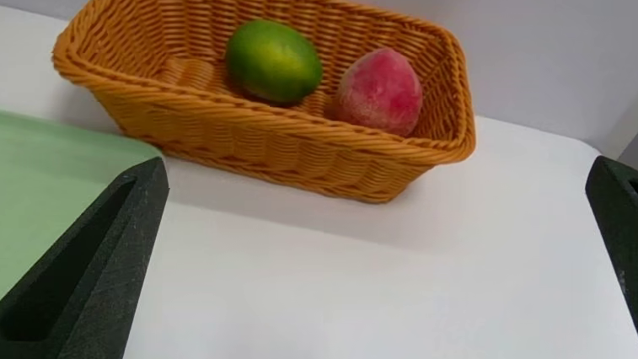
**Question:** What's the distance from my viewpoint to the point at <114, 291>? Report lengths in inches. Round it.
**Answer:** 4 inches.

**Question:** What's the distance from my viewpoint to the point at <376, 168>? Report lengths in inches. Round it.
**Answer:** 15 inches.

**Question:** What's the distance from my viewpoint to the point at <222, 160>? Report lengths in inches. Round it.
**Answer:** 17 inches.

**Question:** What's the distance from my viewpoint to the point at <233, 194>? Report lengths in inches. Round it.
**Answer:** 16 inches.

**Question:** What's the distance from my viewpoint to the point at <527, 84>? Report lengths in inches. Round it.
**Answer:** 21 inches.

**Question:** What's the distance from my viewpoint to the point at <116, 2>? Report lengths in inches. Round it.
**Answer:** 17 inches.

